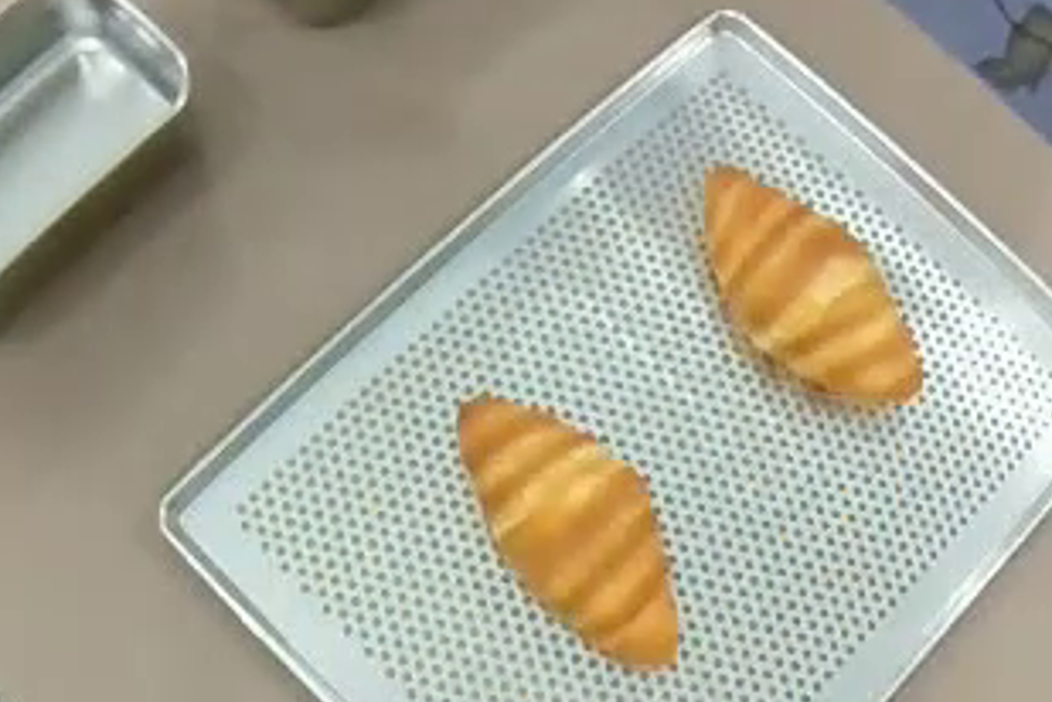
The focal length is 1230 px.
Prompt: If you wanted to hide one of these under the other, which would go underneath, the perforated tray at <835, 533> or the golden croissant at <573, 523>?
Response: the golden croissant

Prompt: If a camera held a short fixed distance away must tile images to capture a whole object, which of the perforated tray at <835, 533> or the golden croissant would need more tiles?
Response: the perforated tray

